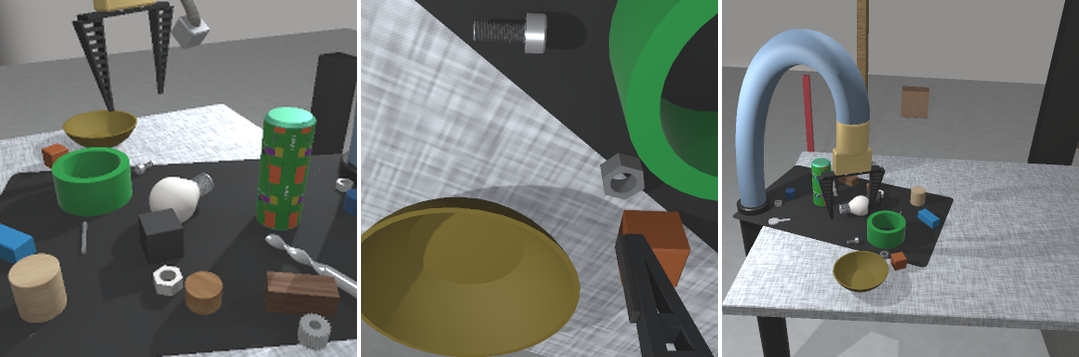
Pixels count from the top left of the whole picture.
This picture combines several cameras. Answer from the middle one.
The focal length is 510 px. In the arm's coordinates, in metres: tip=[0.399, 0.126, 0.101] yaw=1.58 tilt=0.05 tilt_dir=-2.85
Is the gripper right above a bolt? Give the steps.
Bolt: at (524, 32)
Spot straight below the gripper: (487, 62)
Error right in the picture ≈ 0.015 m
Error up in the picture ≈ 0.019 m
Picture right, in the arm's axes = (cos(yaw), sin(yaw)) = (cos(1.58), sin(1.58)) = (-0.009, 1.000)
Picture up, in the arm's axes = (-sin(yaw), cos(yaw)) = (-1.000, -0.009)
Move = error right × picture right + error up × picture up = 0.015 × (-0.009, 1.000) + 0.019 × (-1.000, -0.009) = (-0.019, 0.015) m
Goal = tip + move = (0.399, 0.126) + (-0.019, 0.015) = (0.380, 0.141) m
Length of the move = √((-0.019)² + 0.015²) = 0.024 m
Lined up (within 0.02 m)? 0.024 ≥ 0.02, so no
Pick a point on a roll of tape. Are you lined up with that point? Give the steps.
Roll of tape: at (715, 142)
Spot straight below the gripper: (487, 62)
Error right in the picture ≈ 0.097 m
Error up in the picture ≈ -0.020 m
Picture right, in the arm's axes = (cos(yaw), sin(yaw)) = (cos(1.58), sin(1.58)) = (-0.009, 1.000)
Picture up, in the arm's axes = (-sin(yaw), cos(yaw)) = (-1.000, -0.009)
Move = error right × picture right + error up × picture up = 0.097 × (-0.009, 1.000) + (-0.020) × (-1.000, -0.009) = (0.019, 0.097) m
Goal = tip + move = (0.399, 0.126) + (0.019, 0.097) = (0.418, 0.223) m
Length of the move = √(0.019² + 0.097²) = 0.099 m
Lined up (within 0.02 m)? 0.099 ≥ 0.02, so no
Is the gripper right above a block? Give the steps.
Block: at (659, 238)
Spot straight below the gripper: (487, 62)
Error right in the picture ≈ 0.088 m
Error up in the picture ≈ -0.082 m
Picture right, in the arm's axes = (cos(yaw), sin(yaw)) = (cos(1.58), sin(1.58)) = (-0.009, 1.000)
Picture up, in the arm's axes = (-sin(yaw), cos(yaw)) = (-1.000, -0.009)
Move = error right × picture right + error up × picture up = 0.088 × (-0.009, 1.000) + (-0.082) × (-1.000, -0.009) = (0.081, 0.089) m
Goal = tip + move = (0.399, 0.126) + (0.081, 0.089) = (0.480, 0.215) m
Length of the move = √(0.081² + 0.089²) = 0.120 m
Lined up (within 0.02 m)? 0.120 ≥ 0.02, so no
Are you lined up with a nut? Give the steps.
Nut: at (624, 184)
Spot straight below the gripper: (487, 62)
Error right in the picture ≈ 0.068 m
Error up in the picture ≈ -0.062 m
Picture right, in the arm's axes = (cos(yaw), sin(yaw)) = (cos(1.58), sin(1.58)) = (-0.009, 1.000)
Picture up, in the arm's axes = (-sin(yaw), cos(yaw)) = (-1.000, -0.009)
Move = error right × picture right + error up × picture up = 0.068 × (-0.009, 1.000) + (-0.062) × (-1.000, -0.009) = (0.061, 0.069) m
Goal = tip + move = (0.399, 0.126) + (0.061, 0.069) = (0.460, 0.195) m
Length of the move = √(0.061² + 0.069²) = 0.092 m
Lined up (within 0.02 m)? 0.092 ≥ 0.02, so no
